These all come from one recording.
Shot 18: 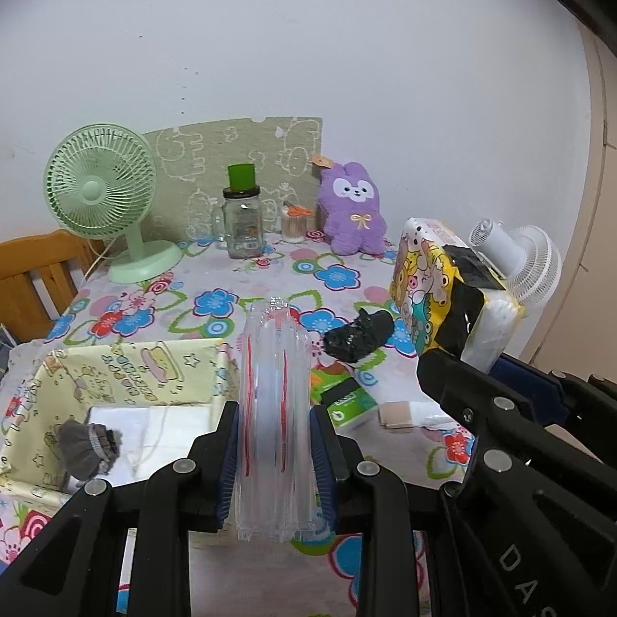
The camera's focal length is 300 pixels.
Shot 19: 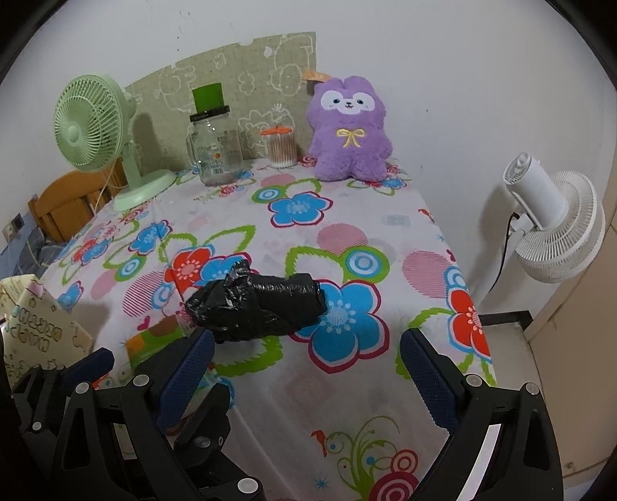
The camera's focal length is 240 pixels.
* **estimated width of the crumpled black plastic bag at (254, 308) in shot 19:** 2.0 inches.
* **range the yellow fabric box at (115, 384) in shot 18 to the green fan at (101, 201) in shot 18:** 12.6 inches.
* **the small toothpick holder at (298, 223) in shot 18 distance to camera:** 23.8 inches.
